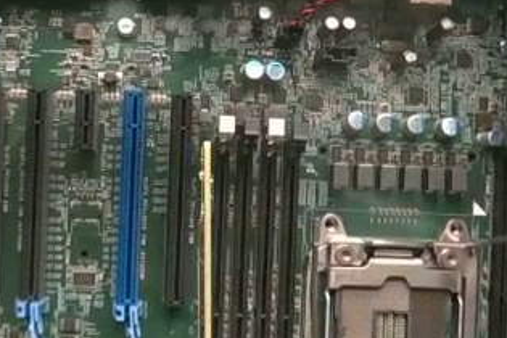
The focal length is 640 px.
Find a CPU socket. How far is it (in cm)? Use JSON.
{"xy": [390, 317], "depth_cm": 27.7}
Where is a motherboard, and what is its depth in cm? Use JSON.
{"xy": [382, 134], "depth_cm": 27.2}
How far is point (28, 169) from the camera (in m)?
0.273
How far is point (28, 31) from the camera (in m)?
0.277
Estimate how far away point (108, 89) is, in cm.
27.8
